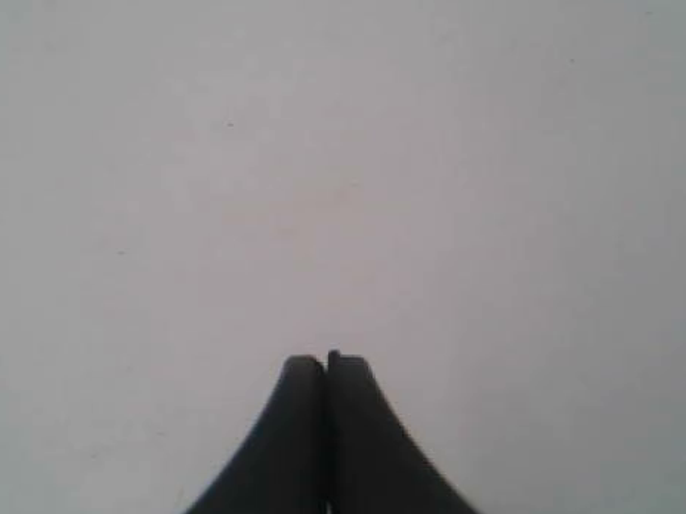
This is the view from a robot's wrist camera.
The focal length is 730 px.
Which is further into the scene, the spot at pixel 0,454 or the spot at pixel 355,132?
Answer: The spot at pixel 355,132.
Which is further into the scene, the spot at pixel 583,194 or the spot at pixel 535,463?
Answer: The spot at pixel 583,194.
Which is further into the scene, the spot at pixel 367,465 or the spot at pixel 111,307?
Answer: The spot at pixel 111,307.
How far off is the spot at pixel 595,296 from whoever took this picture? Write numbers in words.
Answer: Ten inches.
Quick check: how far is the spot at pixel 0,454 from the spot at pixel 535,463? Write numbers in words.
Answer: Six inches.
